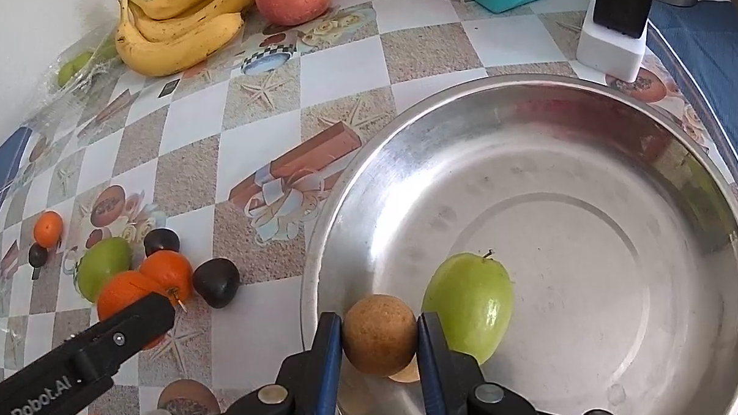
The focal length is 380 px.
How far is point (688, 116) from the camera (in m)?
0.189
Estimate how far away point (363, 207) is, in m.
0.192
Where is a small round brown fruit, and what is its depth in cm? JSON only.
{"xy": [377, 324], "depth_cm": 11.3}
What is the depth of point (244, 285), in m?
0.214
